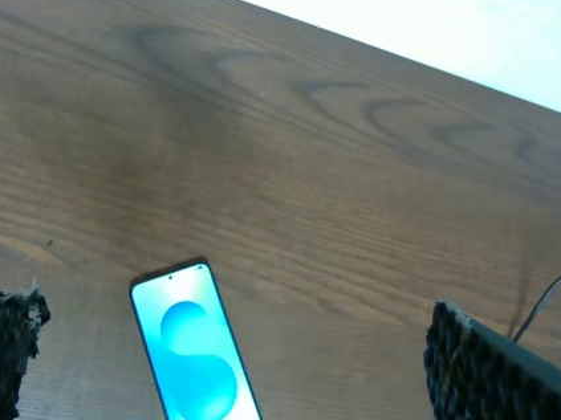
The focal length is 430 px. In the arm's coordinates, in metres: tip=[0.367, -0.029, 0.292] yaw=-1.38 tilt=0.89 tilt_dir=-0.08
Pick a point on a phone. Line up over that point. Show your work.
Phone: at (177, 305)
Going straight down, the gripper lands at: (120, 352)
Gap right in the image ~ 0.044 m
Gap up in the image ~ 0.039 m
Image right, in the arm's axes = (cos(yaw), sin(yaw)) = (cos(-1.38), sin(-1.38)) = (0.190, -0.982)
Image up, in the arm's axes = (-sin(yaw), cos(yaw)) = (0.982, 0.190)
Move = gap right * image right + gap up * image up = 0.044 * (0.190, -0.982) + 0.039 * (0.982, 0.190) = (0.047, -0.036) m
New position = tip + move = (0.367, -0.029) + (0.047, -0.036) = (0.414, -0.065) m
Distance to move = sqrt(0.047**2 + (-0.036)**2) = 0.059 m
Lined up already (within 0.02 m)? 0.059 >= 0.02, so no
